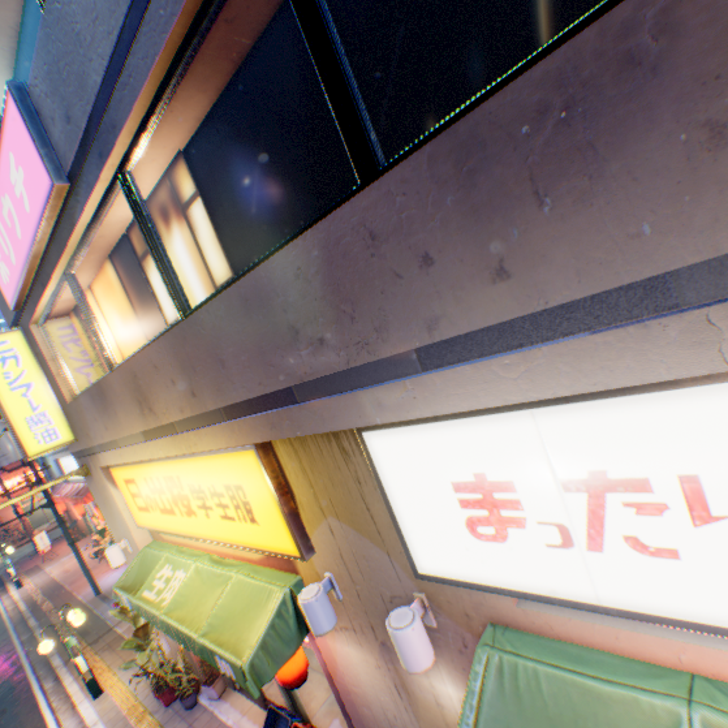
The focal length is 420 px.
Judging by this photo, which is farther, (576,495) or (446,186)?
(576,495)

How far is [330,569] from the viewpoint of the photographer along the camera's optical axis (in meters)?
4.45

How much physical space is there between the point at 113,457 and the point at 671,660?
26.0 feet

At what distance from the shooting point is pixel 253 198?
389 centimetres

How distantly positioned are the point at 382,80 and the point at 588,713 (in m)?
4.14

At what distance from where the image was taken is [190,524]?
20.6ft

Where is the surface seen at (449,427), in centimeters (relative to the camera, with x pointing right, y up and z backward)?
(54, -41, -265)

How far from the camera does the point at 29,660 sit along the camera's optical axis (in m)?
13.3

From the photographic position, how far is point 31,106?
4568mm

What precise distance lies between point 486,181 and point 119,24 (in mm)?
3248

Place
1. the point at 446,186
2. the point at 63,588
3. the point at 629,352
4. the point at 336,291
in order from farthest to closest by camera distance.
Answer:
the point at 63,588, the point at 336,291, the point at 446,186, the point at 629,352

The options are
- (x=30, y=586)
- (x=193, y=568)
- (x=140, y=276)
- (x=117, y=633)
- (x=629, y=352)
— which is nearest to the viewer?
(x=629, y=352)

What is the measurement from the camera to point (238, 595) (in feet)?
17.2

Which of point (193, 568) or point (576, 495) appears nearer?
point (576, 495)

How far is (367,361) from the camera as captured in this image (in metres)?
2.75

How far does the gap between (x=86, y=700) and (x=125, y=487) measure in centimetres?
665

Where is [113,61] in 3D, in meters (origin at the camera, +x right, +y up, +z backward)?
(-2.03, 2.44, -3.42)

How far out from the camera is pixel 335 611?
468cm

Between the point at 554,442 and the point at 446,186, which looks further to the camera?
the point at 554,442

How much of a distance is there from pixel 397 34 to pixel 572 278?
1950mm

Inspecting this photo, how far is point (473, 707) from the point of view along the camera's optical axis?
9.06 feet

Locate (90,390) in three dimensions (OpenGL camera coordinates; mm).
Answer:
(-4547, -444, -6787)

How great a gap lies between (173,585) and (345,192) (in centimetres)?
662
